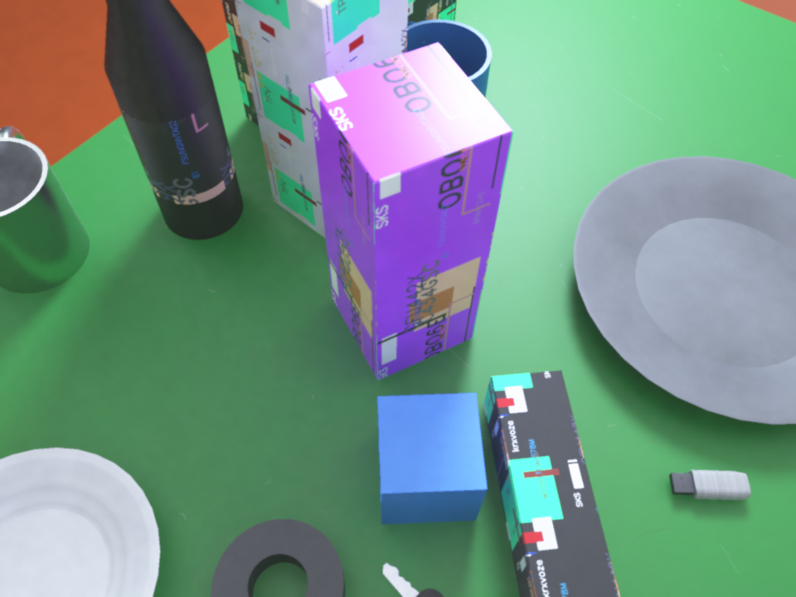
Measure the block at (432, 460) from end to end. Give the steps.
Actual size ~ 7.4 cm
Edge pixels: (430, 395), (434, 522)
Size in the image = sqrt((434 - 430)**2 + (522 - 395)**2) = 127 px
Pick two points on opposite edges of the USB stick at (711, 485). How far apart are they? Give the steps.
Actual size ~ 4.5 cm
Edge pixels: (671, 485), (749, 485)
Size in the image = 749 - 671 = 78 px
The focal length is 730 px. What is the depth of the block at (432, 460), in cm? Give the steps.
Depth = focal length * actual size / size in the image = 730 * 7.4 / 127 = 42.5 cm
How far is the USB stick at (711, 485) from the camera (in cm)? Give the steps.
Depth = focal length * actual size / size in the image = 730 * 4.5 / 78 = 42.1 cm
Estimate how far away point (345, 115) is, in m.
0.34
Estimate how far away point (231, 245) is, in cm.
53.4
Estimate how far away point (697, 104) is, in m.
0.62
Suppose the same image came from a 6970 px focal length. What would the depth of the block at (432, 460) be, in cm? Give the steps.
Depth = focal length * actual size / size in the image = 6970 * 7.4 / 127 = 406.1 cm
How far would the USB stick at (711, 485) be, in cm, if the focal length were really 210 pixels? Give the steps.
Depth = focal length * actual size / size in the image = 210 * 4.5 / 78 = 12.1 cm
